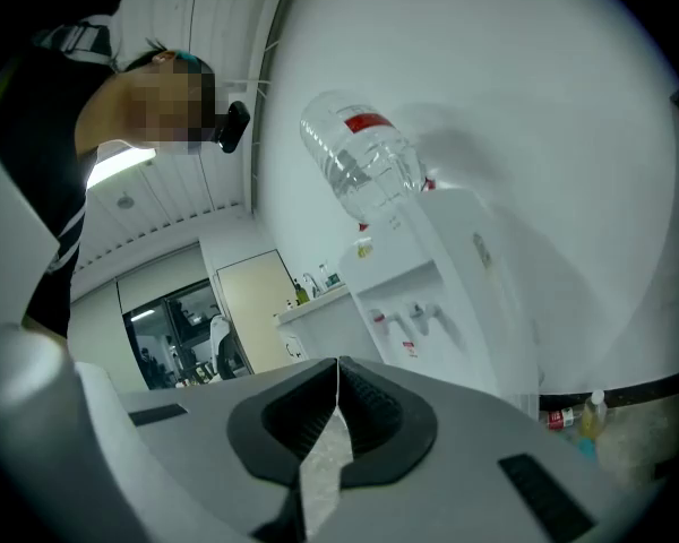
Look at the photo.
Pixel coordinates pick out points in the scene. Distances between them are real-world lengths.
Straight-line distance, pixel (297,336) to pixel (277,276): 157.3 cm.
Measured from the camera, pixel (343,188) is 41.3 cm away.
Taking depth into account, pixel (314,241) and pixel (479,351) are 122.6 cm apart.
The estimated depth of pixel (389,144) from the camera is 32.3 cm.
